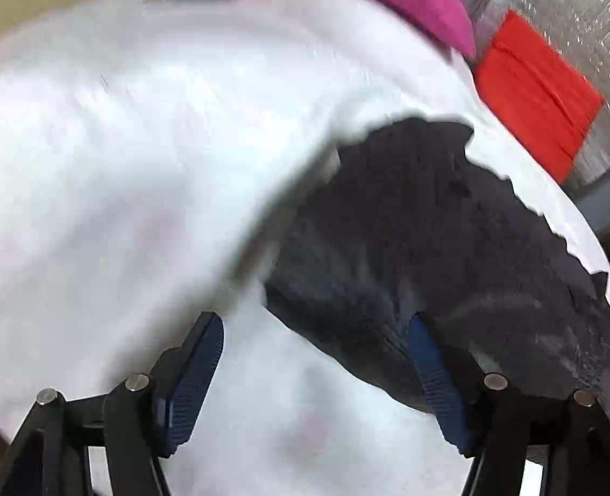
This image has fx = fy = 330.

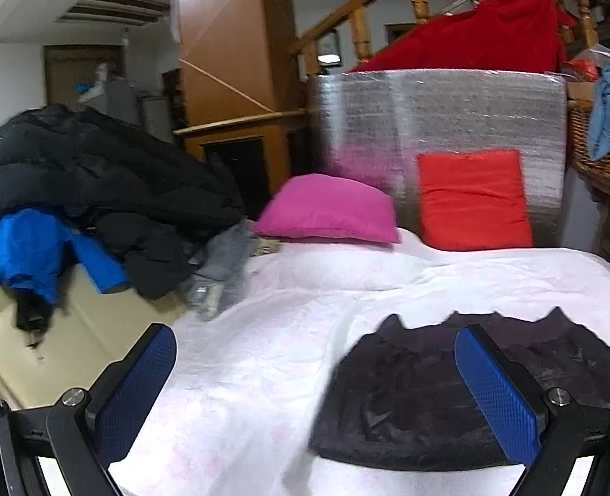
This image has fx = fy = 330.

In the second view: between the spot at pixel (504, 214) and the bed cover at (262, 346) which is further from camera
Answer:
The spot at pixel (504, 214)
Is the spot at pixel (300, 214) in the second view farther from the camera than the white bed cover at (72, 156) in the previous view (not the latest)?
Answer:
Yes
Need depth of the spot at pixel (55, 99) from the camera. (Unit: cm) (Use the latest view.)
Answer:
307.0 cm
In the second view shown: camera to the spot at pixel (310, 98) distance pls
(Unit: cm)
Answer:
119.1 cm
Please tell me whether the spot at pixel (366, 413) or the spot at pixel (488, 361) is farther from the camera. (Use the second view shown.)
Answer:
The spot at pixel (366, 413)
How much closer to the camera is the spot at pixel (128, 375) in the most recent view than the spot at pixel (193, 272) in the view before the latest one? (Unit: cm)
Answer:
10.6 cm
